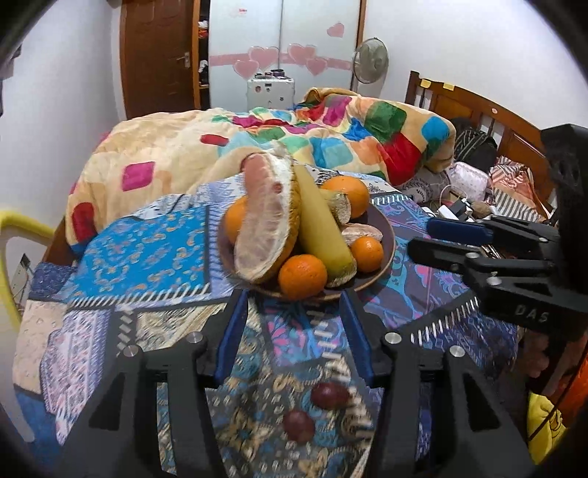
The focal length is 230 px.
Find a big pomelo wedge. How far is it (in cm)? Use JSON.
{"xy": [268, 234], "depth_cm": 16.9}
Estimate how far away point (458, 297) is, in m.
0.20
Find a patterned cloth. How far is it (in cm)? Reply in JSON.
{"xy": [293, 347], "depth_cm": 16.2}
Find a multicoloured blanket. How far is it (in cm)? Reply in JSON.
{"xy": [151, 156], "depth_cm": 47.2}
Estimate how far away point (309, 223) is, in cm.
18.5
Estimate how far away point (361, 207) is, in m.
0.25
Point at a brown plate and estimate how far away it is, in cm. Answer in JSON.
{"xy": [374, 218], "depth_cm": 26.7}
